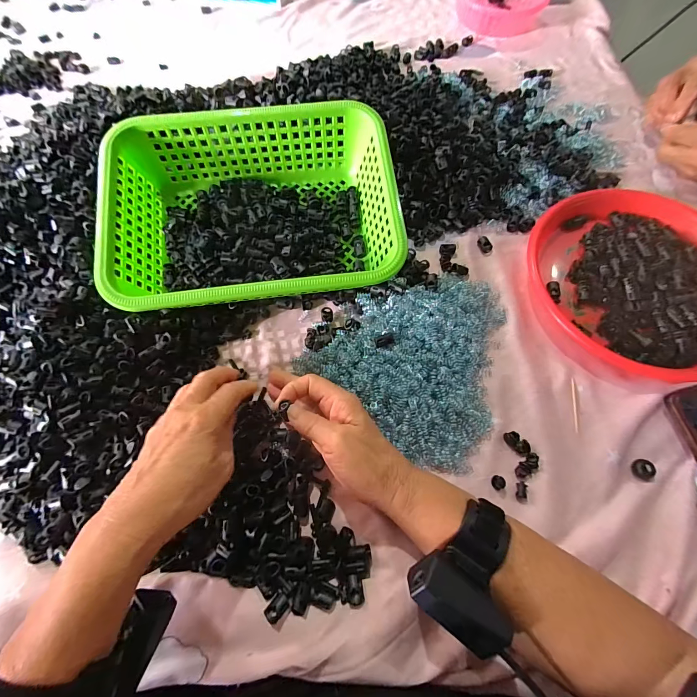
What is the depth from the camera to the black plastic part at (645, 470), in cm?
32.5
